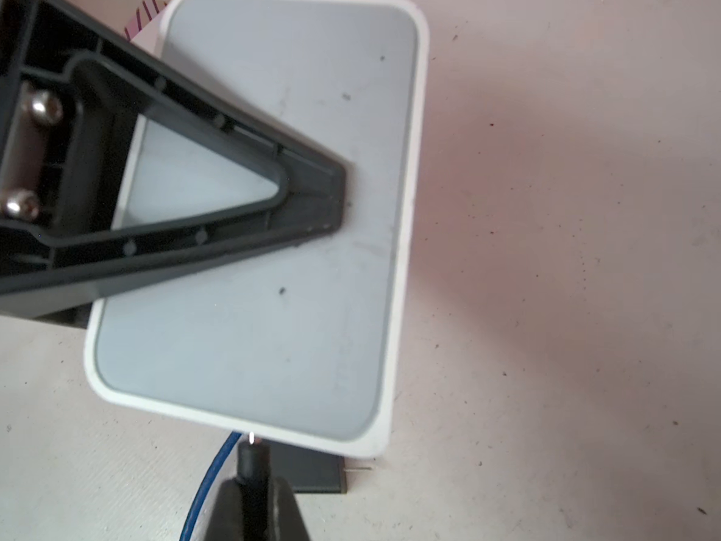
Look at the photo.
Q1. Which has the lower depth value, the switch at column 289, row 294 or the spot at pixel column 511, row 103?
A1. The switch at column 289, row 294

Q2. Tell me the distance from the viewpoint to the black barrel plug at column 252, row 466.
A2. 0.091 m

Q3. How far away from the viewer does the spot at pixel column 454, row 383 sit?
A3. 0.257 m

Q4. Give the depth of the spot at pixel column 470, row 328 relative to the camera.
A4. 0.269 m

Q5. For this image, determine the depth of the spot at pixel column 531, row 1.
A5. 0.373 m

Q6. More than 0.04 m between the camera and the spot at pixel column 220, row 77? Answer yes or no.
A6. Yes

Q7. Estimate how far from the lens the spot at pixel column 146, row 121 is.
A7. 0.093 m

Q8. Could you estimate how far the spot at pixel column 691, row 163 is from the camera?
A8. 0.300 m

